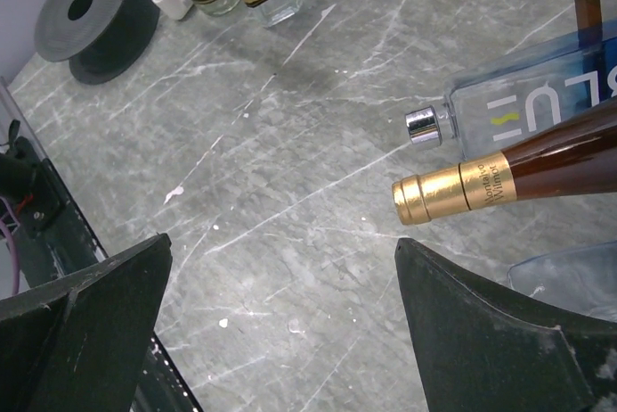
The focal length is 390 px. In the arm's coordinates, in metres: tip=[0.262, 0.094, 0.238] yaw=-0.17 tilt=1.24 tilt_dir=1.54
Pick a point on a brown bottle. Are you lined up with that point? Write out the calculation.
Brown bottle: at (599, 153)
Going straight down, the gripper lands at: (390, 296)
Error right in the image ≈ 0.133 m
Error up in the image ≈ 0.049 m
Image right, in the arm's axes = (cos(yaw), sin(yaw)) = (cos(-0.17), sin(-0.17)) = (0.986, -0.169)
Image up, in the arm's axes = (-sin(yaw), cos(yaw)) = (0.169, 0.986)
Move = error right · image right + error up · image up = 0.133 · (0.986, -0.169) + 0.049 · (0.169, 0.986) = (0.139, 0.026) m
Goal = tip + move = (0.262, 0.094) + (0.139, 0.026) = (0.401, 0.120) m
Distance to move = √(0.139² + 0.026²) = 0.141 m
Lined up (within 0.02 m)? 0.141 ≥ 0.02, so no
